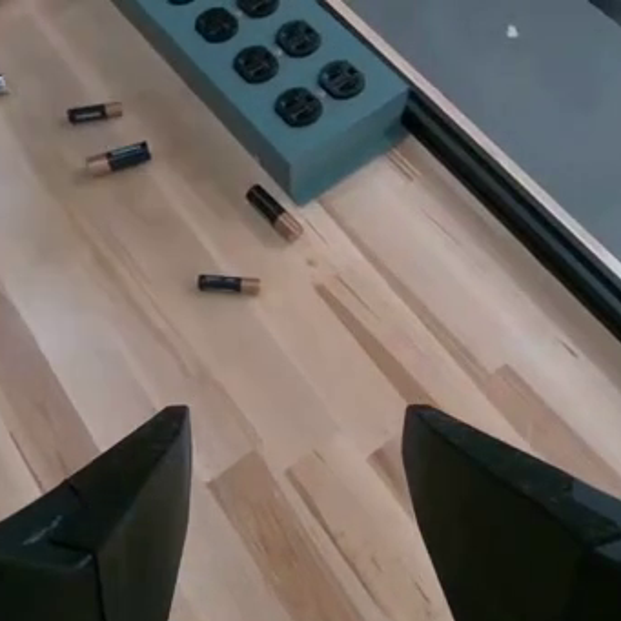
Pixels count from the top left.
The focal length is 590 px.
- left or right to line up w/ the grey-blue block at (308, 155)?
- right
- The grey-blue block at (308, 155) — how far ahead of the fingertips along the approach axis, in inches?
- ~13.0 inches
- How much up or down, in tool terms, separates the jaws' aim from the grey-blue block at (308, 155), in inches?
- 1.0 inches up
